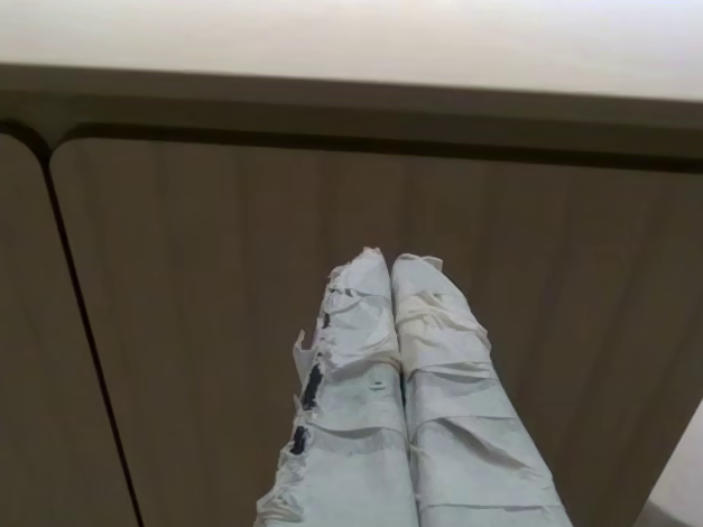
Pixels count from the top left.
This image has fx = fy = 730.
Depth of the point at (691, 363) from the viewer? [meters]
Roughly 0.473 m.

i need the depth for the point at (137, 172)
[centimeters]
About 40.2 cm.

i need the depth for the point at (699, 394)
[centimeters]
About 48.8 cm.

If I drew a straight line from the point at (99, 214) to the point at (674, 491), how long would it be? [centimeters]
That's roughly 57.4 cm.

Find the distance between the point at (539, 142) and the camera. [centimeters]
39.5 cm or so.

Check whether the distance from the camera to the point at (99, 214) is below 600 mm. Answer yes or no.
Yes.

